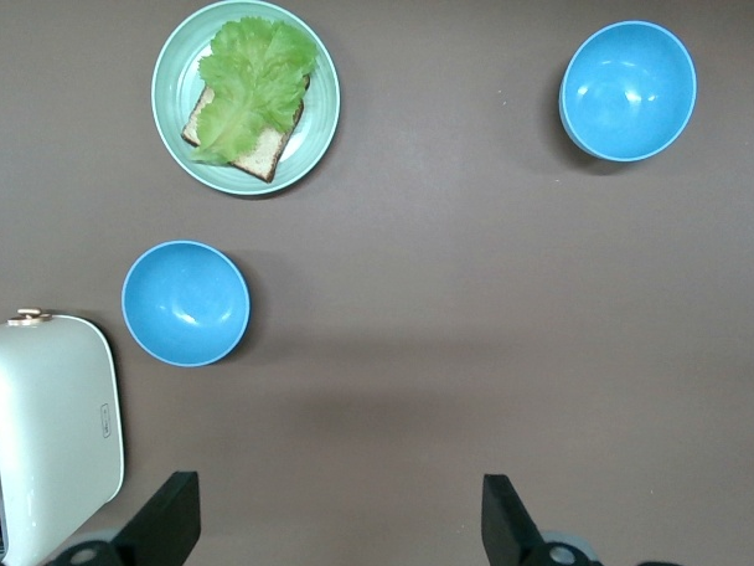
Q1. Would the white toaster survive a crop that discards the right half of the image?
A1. Yes

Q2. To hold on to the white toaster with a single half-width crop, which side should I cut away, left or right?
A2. Right

